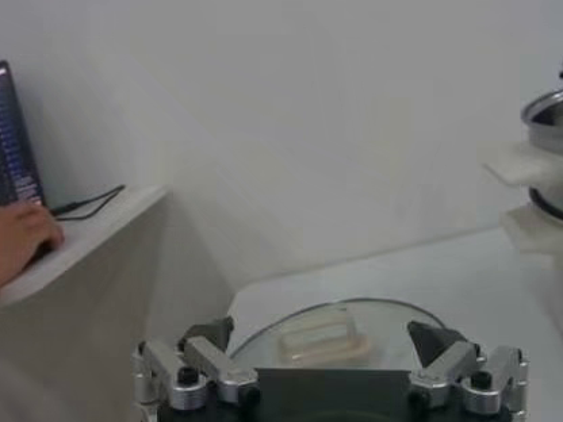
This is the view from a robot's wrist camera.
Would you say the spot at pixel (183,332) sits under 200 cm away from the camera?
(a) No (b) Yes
b
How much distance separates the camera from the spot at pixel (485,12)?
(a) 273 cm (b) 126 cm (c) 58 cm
c
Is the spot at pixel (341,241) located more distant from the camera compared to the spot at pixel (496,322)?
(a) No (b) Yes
b
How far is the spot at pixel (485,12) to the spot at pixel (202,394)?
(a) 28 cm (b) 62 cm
b
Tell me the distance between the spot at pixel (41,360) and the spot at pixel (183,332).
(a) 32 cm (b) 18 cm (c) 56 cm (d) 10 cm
a
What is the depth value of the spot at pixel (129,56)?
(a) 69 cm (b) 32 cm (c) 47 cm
a
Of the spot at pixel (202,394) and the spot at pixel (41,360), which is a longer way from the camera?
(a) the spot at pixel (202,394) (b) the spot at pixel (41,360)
b
